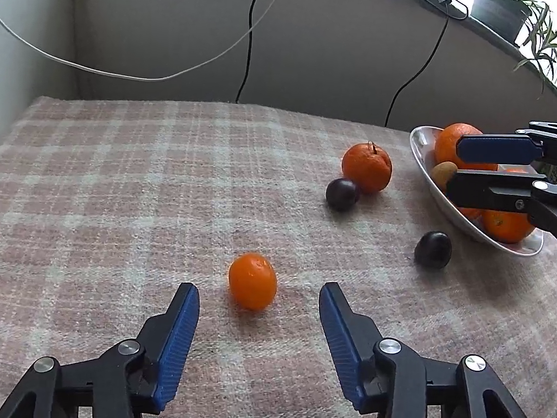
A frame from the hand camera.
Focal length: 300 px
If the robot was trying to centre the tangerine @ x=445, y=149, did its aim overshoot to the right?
no
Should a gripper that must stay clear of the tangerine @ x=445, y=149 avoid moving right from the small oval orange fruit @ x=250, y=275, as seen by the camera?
yes
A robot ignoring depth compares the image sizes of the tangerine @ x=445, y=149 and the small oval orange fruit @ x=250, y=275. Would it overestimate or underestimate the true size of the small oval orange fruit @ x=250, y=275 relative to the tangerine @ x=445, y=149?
overestimate
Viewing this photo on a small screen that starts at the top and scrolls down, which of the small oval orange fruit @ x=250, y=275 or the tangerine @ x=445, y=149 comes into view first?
the tangerine
